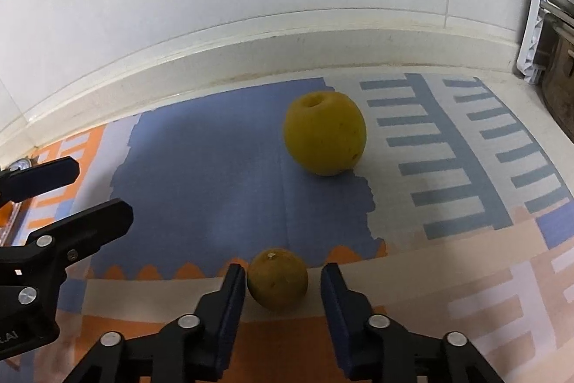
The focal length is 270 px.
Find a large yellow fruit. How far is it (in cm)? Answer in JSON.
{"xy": [324, 133], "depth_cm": 13.4}
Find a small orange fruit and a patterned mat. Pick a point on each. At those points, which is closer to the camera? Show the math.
Small orange fruit: pixel (277, 279), depth ~ 10.8 cm
Patterned mat: pixel (209, 203), depth ~ 16.5 cm
Comparison: 10.8 < 16.5
Closer: small orange fruit
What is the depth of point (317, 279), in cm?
12.7
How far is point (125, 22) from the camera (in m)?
0.198
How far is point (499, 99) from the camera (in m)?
0.189
